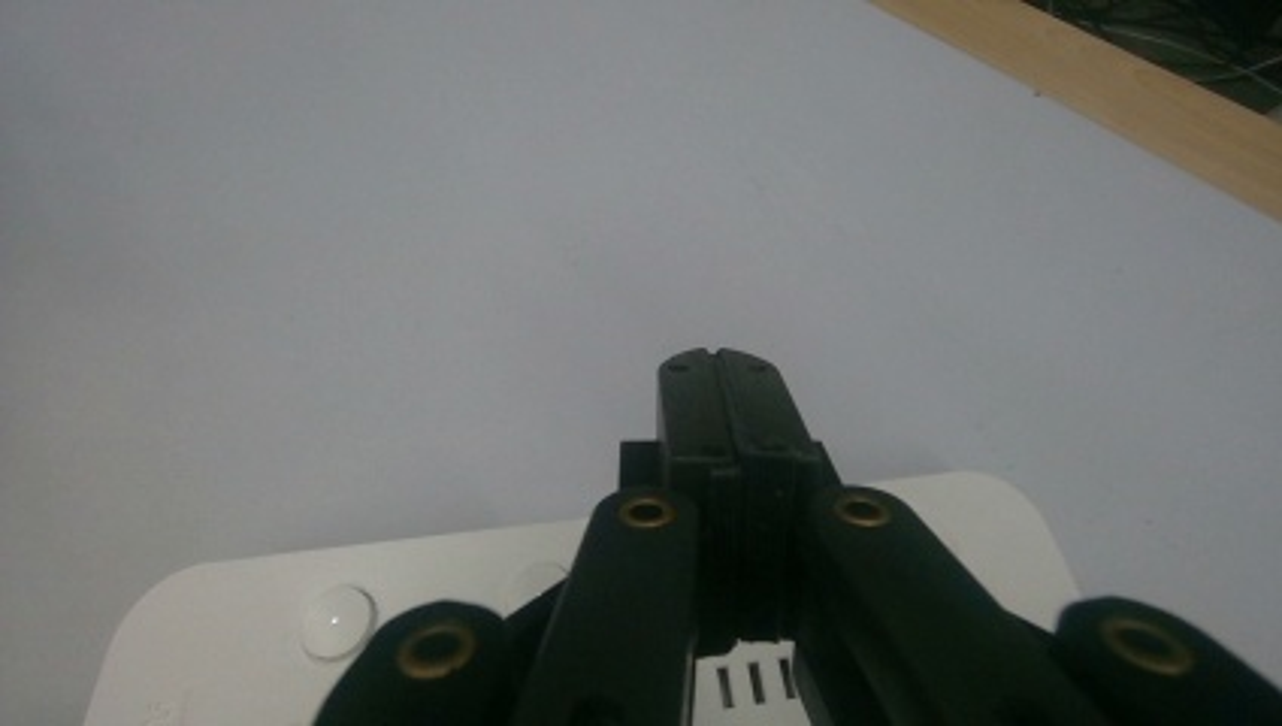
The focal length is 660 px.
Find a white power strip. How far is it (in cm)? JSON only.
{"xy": [219, 654], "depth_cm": 13.1}
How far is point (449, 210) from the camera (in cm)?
24.0
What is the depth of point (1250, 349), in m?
0.21
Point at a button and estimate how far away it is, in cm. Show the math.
Position in the image: (340, 612)
Edges: (338, 588), (338, 657)
Span in the image = 657 − 588 = 69 px
Physical span ≈ 1.4 cm
Distance from the camera = focal length × physical span ÷ span in the image = 660 × 1.4 ÷ 69 = 13.4 cm
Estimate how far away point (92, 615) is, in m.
0.16
